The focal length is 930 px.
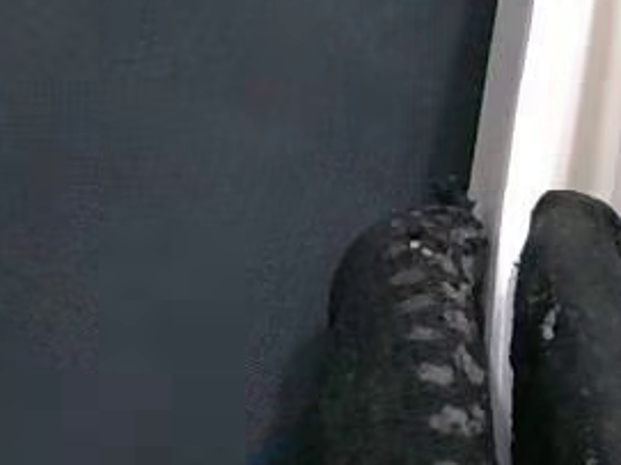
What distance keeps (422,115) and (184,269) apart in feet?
0.13

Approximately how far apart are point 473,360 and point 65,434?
0.199ft

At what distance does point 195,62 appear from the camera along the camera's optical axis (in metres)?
0.13

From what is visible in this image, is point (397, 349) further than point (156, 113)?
No

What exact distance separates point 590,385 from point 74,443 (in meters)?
0.07

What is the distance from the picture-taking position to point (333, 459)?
0.06m

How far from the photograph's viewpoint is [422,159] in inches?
5.06

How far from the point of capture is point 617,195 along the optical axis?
9.6cm

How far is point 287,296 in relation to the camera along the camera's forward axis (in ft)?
0.40

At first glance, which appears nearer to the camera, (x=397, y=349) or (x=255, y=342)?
(x=397, y=349)

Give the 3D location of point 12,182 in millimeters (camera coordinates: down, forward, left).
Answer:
(-7, 121, 38)

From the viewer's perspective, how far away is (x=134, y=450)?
0.367ft

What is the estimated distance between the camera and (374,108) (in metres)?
0.13

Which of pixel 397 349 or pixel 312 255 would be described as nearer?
pixel 397 349

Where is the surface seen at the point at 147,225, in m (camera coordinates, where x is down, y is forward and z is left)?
(-0.001, 0.122, 0.021)

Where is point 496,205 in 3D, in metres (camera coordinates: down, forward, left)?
(-0.003, 0.090, -0.018)

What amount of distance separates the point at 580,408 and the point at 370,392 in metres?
0.01

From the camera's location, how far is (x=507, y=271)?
8.5 cm

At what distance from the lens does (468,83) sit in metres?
0.13
